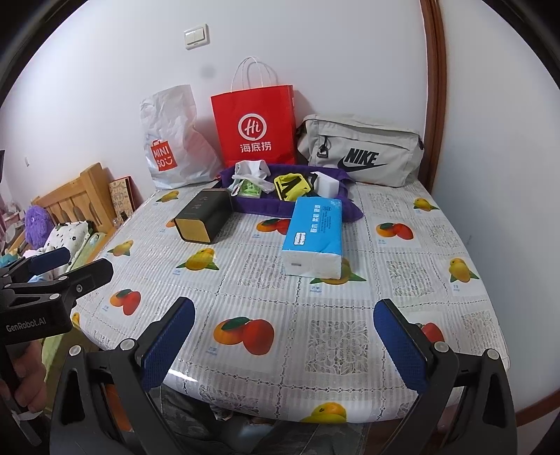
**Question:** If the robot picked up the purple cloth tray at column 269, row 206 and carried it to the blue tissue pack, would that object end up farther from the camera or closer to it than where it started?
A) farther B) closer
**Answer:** B

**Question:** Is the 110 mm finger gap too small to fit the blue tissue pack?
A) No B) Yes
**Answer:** A

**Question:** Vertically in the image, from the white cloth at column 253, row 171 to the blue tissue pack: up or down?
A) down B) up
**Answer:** A

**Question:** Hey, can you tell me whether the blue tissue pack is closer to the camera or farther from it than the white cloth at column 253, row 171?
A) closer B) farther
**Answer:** A

